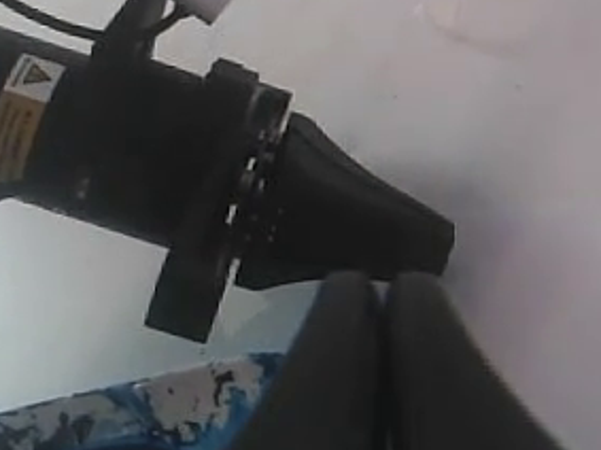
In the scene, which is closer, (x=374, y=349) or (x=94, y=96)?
(x=374, y=349)

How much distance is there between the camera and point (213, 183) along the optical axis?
13.64 inches

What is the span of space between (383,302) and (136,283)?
377mm

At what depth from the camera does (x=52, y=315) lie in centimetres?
49.4

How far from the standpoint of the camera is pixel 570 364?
0.353m

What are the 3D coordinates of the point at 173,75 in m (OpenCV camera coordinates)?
(-0.045, -0.053, 0.370)

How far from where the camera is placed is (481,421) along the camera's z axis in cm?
8.7

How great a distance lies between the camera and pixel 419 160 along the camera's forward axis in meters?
0.446

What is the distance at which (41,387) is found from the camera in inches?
18.33

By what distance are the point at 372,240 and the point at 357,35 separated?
179 millimetres

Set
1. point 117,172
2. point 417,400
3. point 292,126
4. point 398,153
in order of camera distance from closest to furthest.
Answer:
1. point 417,400
2. point 117,172
3. point 292,126
4. point 398,153

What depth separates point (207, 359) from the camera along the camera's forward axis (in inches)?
16.96

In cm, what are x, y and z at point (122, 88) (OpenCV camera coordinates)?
(-6.1, -4.7, 35.8)

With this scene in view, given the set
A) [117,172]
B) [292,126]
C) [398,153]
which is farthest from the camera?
[398,153]

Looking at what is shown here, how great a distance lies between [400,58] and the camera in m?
0.497

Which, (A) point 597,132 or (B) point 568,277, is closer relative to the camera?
(B) point 568,277

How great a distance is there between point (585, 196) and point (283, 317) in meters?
0.127

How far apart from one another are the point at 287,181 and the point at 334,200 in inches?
0.74

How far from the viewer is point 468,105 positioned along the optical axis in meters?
0.454

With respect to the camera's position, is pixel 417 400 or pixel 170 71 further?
pixel 170 71

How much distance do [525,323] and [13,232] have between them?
288 mm

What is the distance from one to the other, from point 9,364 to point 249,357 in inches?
5.86

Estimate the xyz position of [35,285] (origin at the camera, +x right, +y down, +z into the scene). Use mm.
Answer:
(-125, 27, 513)
